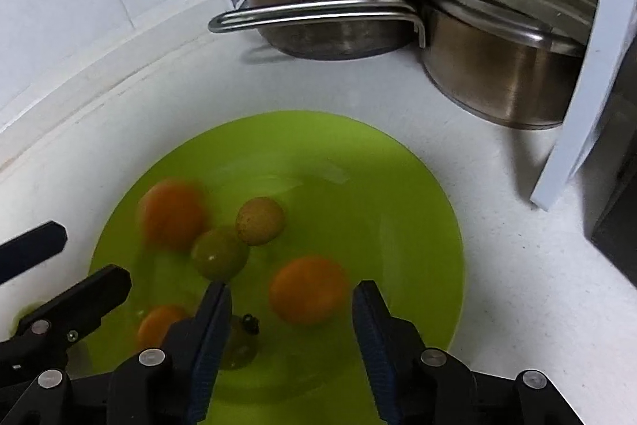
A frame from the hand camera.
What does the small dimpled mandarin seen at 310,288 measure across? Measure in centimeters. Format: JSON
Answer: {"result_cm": 3.8}
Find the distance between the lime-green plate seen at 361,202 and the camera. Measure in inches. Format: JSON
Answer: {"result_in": 8.0}
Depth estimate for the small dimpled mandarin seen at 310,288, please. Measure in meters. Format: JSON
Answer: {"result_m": 0.156}
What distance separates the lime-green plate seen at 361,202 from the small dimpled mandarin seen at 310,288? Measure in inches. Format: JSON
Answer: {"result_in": 2.7}
